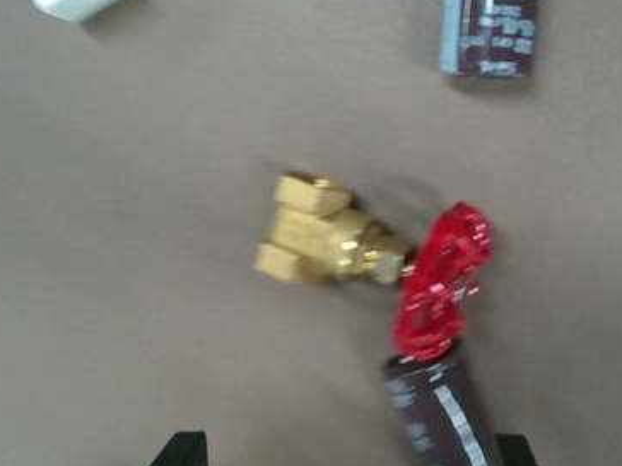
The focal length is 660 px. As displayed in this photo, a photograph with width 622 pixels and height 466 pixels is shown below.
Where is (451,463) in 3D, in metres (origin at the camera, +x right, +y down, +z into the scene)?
(0.048, 0.078, 0.219)

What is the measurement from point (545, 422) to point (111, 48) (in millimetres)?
208

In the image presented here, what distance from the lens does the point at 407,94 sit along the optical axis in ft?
0.742

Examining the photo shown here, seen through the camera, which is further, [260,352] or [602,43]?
[260,352]

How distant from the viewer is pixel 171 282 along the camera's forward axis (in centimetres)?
25.7

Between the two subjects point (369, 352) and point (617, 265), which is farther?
point (369, 352)

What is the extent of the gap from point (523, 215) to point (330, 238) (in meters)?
0.069

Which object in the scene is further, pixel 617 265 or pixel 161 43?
pixel 161 43

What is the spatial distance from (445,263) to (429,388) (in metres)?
0.049

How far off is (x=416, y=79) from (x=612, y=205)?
80mm

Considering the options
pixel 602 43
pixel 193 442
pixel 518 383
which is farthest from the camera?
pixel 518 383

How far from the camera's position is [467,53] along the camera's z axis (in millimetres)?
194

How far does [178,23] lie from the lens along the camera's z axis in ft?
0.784

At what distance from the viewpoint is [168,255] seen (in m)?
0.255

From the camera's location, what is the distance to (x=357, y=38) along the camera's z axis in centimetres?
22.7

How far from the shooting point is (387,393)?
0.247 m

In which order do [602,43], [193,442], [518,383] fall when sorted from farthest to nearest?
[518,383] > [602,43] > [193,442]

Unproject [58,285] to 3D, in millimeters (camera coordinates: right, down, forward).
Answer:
(-96, 20, 267)

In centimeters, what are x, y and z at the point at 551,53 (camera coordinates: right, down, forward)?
(8.0, -6.0, 21.3)

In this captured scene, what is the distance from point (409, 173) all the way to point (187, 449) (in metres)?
0.123

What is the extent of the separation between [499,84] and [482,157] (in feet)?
0.083

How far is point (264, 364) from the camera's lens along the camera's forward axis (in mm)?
255

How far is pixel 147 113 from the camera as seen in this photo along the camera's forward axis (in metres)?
0.247
